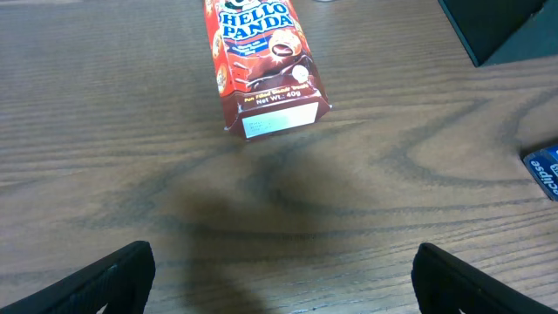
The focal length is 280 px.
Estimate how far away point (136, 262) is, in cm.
8.7
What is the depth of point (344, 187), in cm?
21.3
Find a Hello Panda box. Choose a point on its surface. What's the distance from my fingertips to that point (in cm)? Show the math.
Where the fingertips would meet: at (277, 256), depth ≈ 9.5 cm
Hello Panda box: at (261, 60), depth ≈ 20.1 cm
Ahead = object depth − fingertip depth = 20.1 − 9.5 = 10.6 cm
Right of the fingertips ≈ -1.3 cm
Down from the fingertips ≈ -10.2 cm
Straight-line distance = √(ahead² + right² + down²) = √(10.6² + (-1.3)² + (-10.2)²) = 14.8 cm
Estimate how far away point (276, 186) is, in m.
0.212
